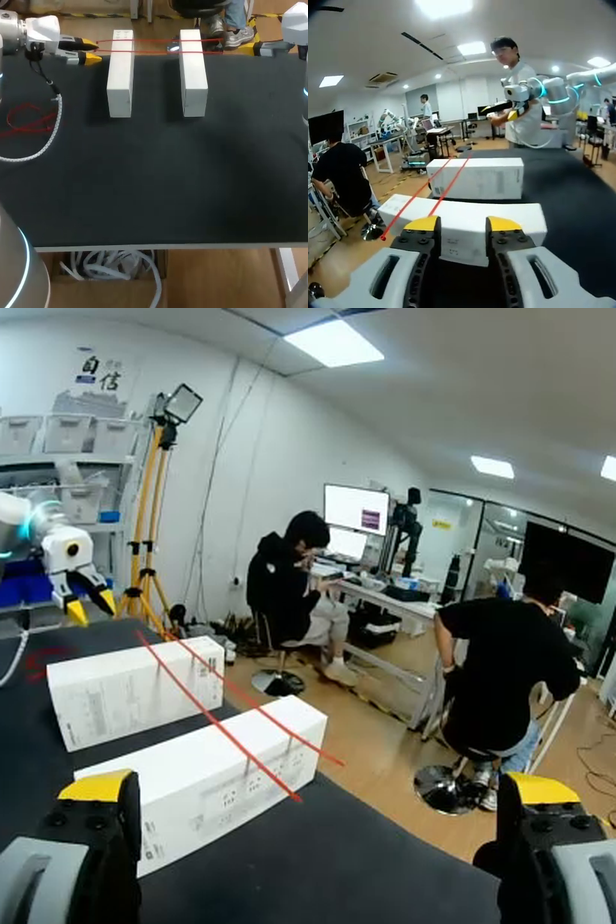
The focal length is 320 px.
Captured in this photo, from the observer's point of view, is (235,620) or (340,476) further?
(340,476)

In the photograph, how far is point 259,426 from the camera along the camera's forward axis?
2664 mm

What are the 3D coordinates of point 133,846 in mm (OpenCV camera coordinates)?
(-53, 67, 65)

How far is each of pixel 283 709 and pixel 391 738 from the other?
1632 millimetres

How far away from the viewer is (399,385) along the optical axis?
7.686 feet

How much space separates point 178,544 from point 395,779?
2358 mm

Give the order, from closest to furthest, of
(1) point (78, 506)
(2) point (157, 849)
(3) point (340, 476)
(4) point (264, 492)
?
(2) point (157, 849) → (1) point (78, 506) → (4) point (264, 492) → (3) point (340, 476)

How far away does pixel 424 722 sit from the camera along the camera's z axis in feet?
6.341

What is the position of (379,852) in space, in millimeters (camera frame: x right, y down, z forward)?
(79, 269, 283)

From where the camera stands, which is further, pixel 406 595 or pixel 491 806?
pixel 406 595

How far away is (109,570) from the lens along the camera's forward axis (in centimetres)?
203.7

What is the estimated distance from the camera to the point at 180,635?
83.76 inches

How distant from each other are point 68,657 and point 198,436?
237.8cm

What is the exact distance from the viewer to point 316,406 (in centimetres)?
304.4

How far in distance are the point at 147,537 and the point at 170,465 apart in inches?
24.32

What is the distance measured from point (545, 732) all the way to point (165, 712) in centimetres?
283.0

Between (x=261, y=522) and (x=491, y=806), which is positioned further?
(x=261, y=522)

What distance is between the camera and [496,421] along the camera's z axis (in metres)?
2.333

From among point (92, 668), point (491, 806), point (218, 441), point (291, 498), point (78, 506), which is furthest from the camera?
point (291, 498)

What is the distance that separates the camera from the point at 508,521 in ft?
15.456

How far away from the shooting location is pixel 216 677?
491 mm

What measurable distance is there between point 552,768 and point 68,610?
256.9 cm

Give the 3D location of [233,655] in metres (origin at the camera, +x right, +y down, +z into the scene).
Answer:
(-0.545, 0.283, 2.287)
